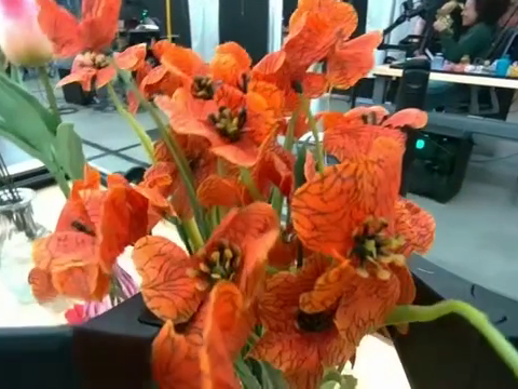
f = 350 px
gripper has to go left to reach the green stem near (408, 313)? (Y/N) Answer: N
